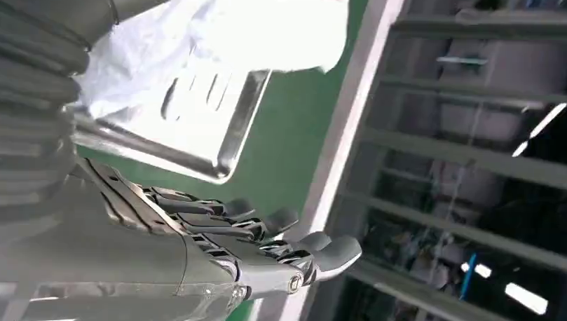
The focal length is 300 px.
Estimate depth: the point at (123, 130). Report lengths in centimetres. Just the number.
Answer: 24.2
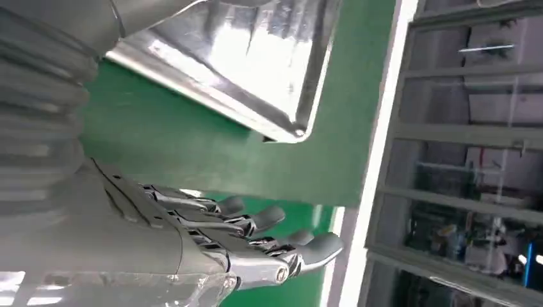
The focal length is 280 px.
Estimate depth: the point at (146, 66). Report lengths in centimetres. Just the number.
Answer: 18.3
